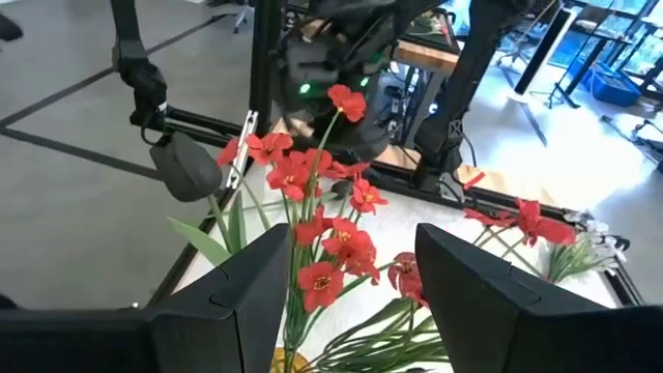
Operator: what move, relative to the hand itself, reaches the long leaf at [203, 242]
Spell it out.
Robot: eleven centimetres left; seven centimetres down; thirteen centimetres forward
